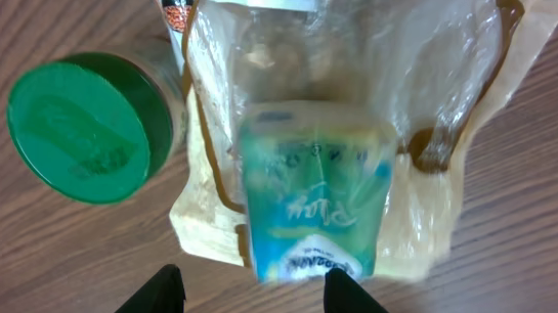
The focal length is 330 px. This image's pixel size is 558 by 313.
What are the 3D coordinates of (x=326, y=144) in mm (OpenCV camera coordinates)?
(16, -4, 117)

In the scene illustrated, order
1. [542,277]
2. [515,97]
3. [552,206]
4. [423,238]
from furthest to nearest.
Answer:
[542,277] > [552,206] > [515,97] > [423,238]

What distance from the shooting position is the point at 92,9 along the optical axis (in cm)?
19.3

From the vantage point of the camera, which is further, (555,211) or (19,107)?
(555,211)

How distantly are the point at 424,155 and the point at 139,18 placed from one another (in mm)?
172

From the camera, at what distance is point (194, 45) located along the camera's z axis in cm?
13.2

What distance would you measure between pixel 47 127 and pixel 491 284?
297 millimetres

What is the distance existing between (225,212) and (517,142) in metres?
0.17

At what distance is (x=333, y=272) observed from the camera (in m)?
0.09

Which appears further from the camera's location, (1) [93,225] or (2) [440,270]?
(1) [93,225]

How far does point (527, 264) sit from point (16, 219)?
1.324ft

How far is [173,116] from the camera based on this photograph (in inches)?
6.13

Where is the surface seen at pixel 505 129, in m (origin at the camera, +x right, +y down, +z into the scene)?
(0.130, -0.016, 0.198)

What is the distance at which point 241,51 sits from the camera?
0.13 m

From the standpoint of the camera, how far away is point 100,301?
309 millimetres

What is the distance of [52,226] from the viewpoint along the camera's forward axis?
27.4 centimetres

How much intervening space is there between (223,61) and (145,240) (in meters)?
0.19

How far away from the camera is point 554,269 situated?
235 mm

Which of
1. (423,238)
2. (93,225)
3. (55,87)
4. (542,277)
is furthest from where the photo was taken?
(93,225)

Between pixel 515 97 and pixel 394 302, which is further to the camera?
pixel 394 302

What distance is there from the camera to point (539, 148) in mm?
201

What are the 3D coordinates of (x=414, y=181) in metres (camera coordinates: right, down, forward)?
(0.059, 0.011, 0.148)
